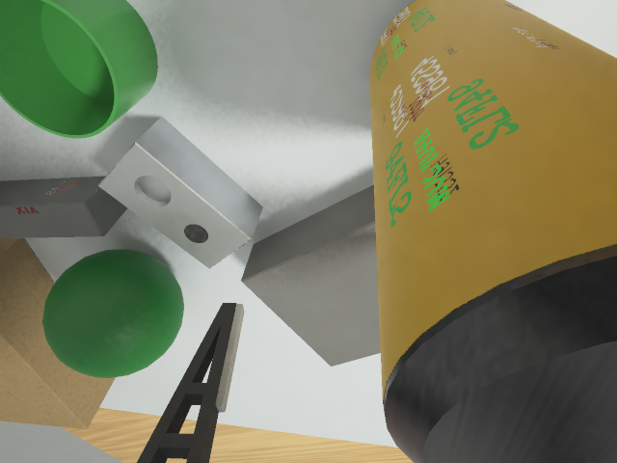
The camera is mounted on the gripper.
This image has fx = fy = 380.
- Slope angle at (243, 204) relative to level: 90°
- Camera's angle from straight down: 39°
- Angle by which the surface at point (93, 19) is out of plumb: 0°
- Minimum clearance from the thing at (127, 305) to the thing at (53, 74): 68 mm
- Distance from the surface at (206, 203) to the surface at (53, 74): 79 mm
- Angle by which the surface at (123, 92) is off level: 90°
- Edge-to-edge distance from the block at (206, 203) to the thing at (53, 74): 10 mm
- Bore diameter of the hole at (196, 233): 11 mm
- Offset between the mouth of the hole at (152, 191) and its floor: 4 mm
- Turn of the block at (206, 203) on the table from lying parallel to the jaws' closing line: 47°
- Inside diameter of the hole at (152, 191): 16 mm
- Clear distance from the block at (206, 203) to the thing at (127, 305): 26 mm
